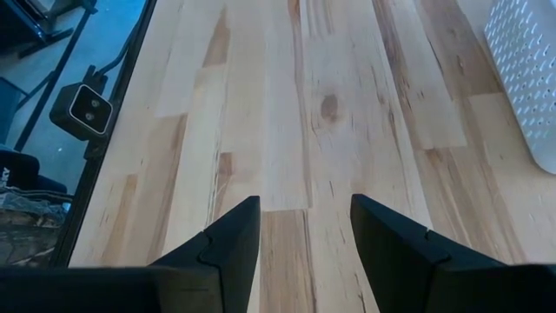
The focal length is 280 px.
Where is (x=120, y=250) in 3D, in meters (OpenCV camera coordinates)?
(-0.145, 0.084, 0.249)

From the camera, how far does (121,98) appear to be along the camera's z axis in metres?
0.343

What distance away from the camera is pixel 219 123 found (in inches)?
11.61

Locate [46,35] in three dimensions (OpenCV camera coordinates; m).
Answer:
(-1.758, -0.897, 2.068)

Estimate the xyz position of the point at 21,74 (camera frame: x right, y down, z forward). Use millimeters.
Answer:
(-1785, -557, 1899)

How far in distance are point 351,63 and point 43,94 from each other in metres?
2.166

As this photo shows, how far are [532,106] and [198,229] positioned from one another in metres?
0.277

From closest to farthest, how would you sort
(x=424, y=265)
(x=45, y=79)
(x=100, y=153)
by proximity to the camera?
(x=424, y=265)
(x=100, y=153)
(x=45, y=79)

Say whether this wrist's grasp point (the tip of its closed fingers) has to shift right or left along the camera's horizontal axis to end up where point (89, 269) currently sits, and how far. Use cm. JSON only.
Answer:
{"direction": "left", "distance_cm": 3.5}

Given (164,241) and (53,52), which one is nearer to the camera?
(164,241)

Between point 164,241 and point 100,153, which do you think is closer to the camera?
point 164,241

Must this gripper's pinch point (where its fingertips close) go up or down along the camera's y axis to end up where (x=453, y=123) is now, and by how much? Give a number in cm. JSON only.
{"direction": "up", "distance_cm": 4.6}

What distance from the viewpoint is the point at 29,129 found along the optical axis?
5.292 ft

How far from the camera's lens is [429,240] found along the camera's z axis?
6.8cm

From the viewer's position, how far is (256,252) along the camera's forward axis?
0.095 meters

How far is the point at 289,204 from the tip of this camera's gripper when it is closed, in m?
0.130

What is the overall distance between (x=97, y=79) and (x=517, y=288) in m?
0.390

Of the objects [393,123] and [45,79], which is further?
[45,79]

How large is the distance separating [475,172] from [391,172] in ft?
0.206

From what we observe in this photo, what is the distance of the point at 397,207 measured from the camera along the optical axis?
21.9cm

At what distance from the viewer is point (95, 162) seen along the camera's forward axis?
303 millimetres

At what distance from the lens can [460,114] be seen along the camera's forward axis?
24.5cm

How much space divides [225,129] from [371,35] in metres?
0.191

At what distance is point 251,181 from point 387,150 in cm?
12.3

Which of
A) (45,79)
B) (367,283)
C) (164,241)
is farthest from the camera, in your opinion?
(45,79)

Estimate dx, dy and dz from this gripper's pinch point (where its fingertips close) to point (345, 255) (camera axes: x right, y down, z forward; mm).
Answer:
(36, 55, 101)

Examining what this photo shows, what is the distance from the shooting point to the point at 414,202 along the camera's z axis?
0.218 meters
